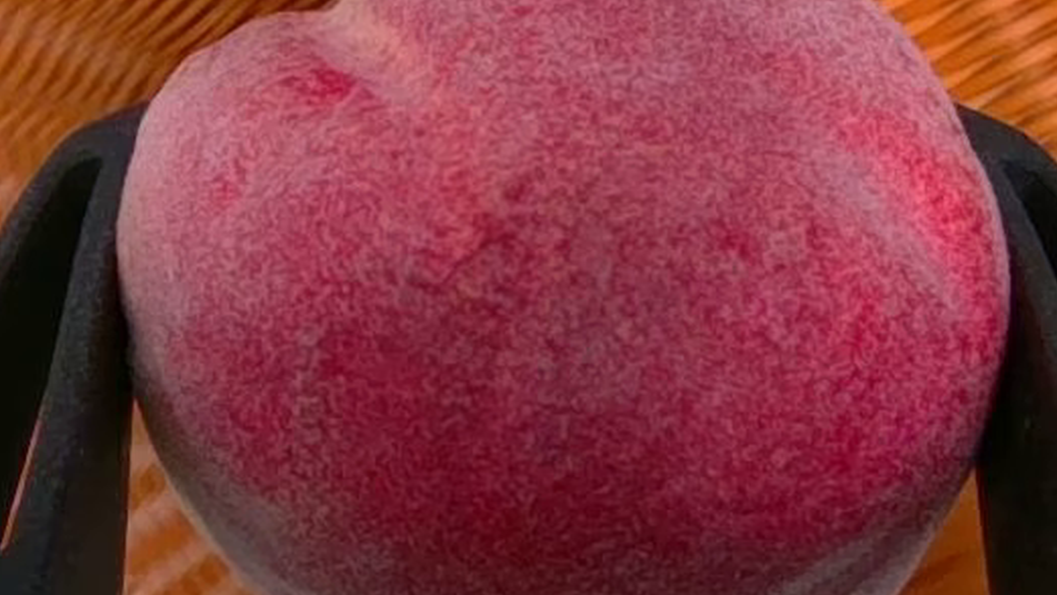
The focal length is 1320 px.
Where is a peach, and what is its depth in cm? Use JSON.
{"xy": [565, 289], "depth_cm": 8.3}
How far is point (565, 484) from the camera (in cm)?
8.4
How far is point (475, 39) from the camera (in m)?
0.091
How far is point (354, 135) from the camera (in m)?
0.089
